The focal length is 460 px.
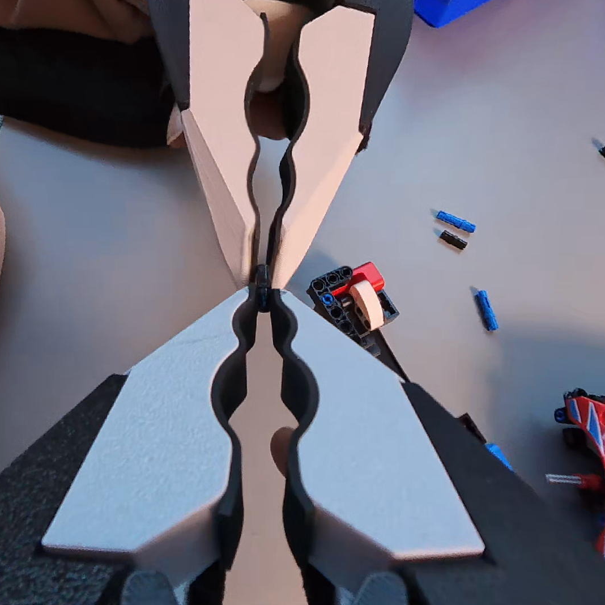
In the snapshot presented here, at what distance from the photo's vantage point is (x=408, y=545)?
63 mm

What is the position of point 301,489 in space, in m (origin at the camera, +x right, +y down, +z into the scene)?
(0.000, 0.030, 0.071)

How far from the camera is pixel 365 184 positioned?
29.6 cm

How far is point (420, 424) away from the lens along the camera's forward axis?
8.5 cm

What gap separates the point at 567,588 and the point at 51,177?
279mm

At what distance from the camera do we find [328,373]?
97 millimetres

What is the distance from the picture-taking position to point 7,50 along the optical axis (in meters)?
0.257

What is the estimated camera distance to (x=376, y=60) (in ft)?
0.544

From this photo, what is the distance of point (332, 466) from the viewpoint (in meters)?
0.075

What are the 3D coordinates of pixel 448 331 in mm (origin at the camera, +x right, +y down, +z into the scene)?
(80, 19, 261)

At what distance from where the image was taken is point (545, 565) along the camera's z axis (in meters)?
0.062

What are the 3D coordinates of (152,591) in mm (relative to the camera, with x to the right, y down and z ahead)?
(-19, 37, 54)

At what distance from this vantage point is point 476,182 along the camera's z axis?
31.7 cm
